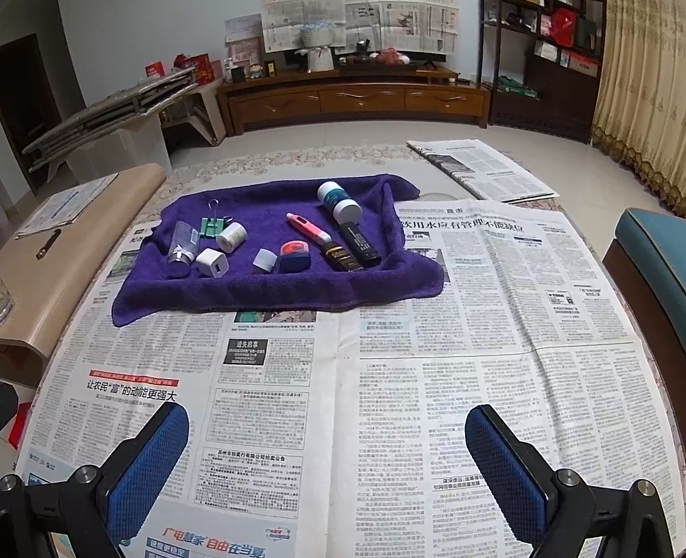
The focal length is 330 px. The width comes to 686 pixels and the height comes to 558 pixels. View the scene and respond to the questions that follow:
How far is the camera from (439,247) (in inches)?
15.80

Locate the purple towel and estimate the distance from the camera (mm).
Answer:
[267,289], 326 mm

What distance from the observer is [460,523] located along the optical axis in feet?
0.591

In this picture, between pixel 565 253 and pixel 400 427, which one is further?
pixel 565 253

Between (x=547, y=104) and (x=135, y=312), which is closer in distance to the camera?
(x=135, y=312)

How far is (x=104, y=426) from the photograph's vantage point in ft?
0.786

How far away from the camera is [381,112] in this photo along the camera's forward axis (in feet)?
6.581

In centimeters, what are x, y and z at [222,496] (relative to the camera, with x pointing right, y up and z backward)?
(-9.5, -17.0, -20.2)

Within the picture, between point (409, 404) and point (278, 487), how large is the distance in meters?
0.129

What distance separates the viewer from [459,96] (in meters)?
1.878

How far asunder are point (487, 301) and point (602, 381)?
161mm

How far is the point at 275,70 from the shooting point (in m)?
1.821

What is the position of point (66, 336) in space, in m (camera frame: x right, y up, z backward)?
(-0.382, -0.068, -0.326)

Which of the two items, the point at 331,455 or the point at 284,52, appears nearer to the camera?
the point at 331,455

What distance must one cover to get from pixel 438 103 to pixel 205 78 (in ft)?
5.260

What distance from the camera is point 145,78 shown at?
6.348ft

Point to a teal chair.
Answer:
[680, 289]

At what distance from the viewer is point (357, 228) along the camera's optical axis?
408 mm

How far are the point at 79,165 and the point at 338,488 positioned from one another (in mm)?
1947
